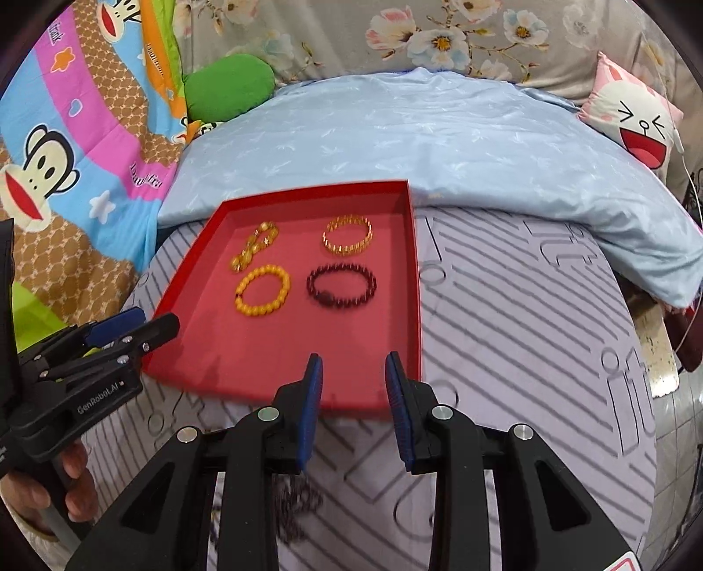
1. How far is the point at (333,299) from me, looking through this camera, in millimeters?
250
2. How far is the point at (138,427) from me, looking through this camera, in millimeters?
195
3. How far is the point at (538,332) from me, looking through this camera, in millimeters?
202
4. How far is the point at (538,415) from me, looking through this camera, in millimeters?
161
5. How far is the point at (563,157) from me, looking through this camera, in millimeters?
338
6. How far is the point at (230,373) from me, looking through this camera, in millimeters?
225
